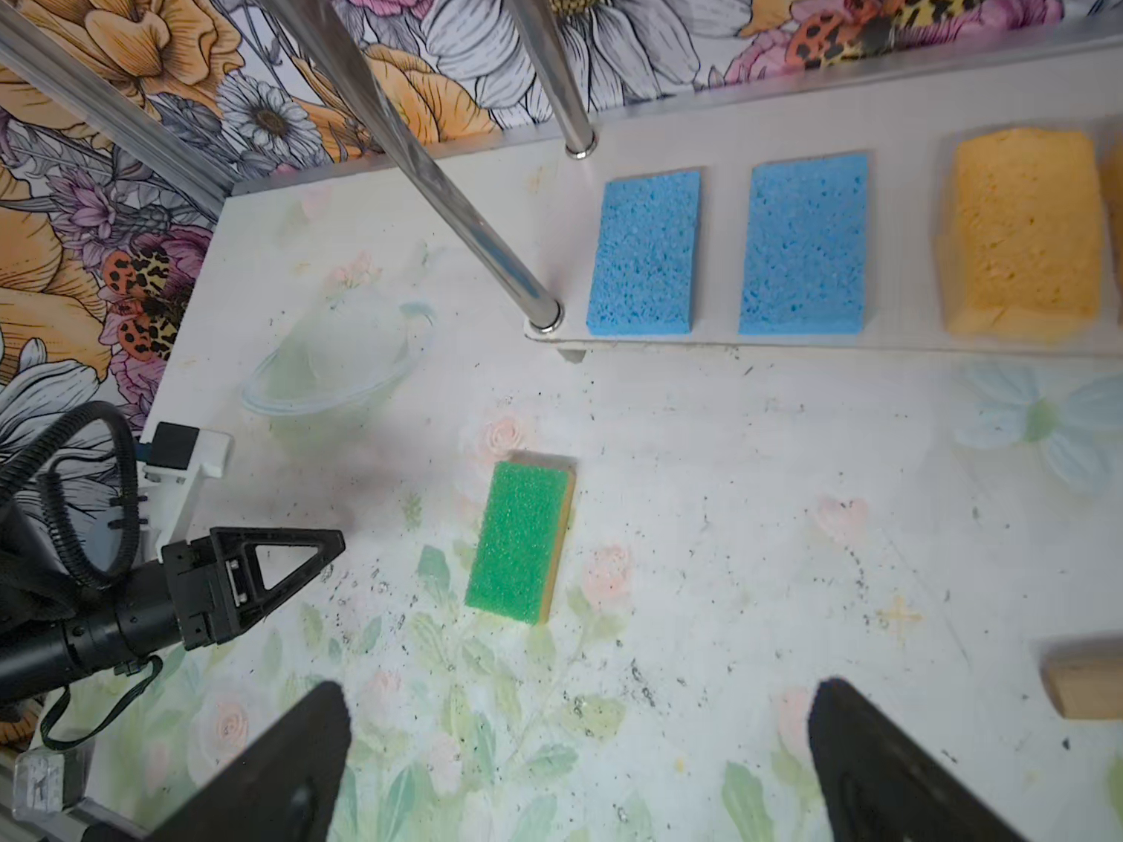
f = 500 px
Prompt: Would pushing the green sponge near (527, 509) to the right, as seen from the camera, move it toward the yellow sponge near (1022, 230)?
Response: Yes.

Prompt: Which fits the blank to make this true, closer to or farther from: 'the yellow sponge near (1022, 230) is ___ the camera than the green sponge near (527, 509)'?
Response: Closer to.

Prompt: In this photo, which edge of the yellow sponge near (1022, 230) faces toward the green sponge near (527, 509): left or right?
Response: Left.

Prompt: Reading the image line by line, starting at the top like a page of text, which of the green sponge near (527, 509) or the yellow sponge near (1022, 230) comes later?
Response: The green sponge.

